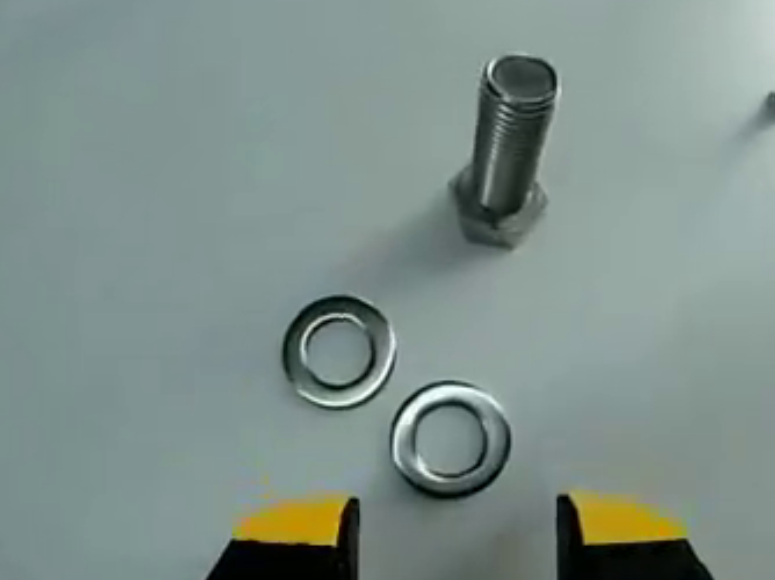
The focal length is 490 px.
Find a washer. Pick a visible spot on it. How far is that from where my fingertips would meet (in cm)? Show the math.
Where the fingertips would meet: at (440, 473), depth: about 12.4 cm
Washer: at (451, 393), depth: about 15.2 cm
Forward = object depth - fingertip depth = 15.2 - 12.4 = 2.8 cm
Right of the fingertips: about 0.3 cm
Down from the fingertips: about -1.6 cm
Distance = sqrt(forward^2 + right^2 + down^2) = sqrt(2.8^2 + 0.3^2 + (-1.6)^2) = 3.2 cm
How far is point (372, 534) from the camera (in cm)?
13.7
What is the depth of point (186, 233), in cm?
16.9
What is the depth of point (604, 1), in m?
0.22
